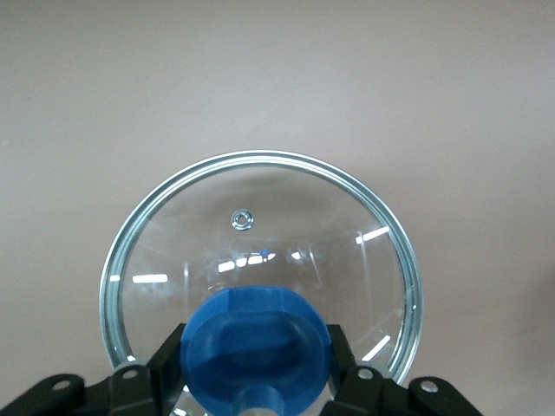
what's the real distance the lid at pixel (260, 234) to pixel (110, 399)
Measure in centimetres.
~22.0 centimetres
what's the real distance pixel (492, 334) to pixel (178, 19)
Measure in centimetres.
~44.0 centimetres
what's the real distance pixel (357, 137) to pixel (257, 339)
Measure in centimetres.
~23.3 centimetres
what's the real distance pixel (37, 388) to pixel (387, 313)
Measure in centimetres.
~28.1 centimetres
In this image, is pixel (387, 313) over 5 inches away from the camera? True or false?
true
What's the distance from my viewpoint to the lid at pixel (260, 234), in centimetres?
~31.2 centimetres
